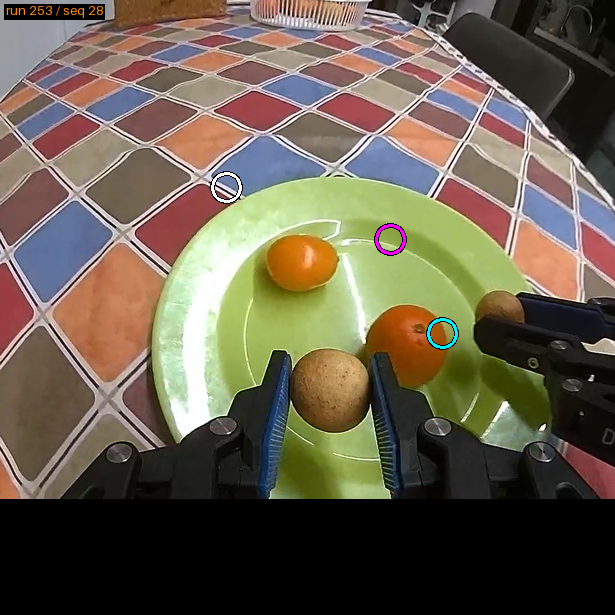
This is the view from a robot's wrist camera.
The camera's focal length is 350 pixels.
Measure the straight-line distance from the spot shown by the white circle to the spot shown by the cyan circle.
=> 7 inches.
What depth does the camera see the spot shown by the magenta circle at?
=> 9 inches.
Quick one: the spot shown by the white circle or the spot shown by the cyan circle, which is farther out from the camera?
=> The spot shown by the white circle.
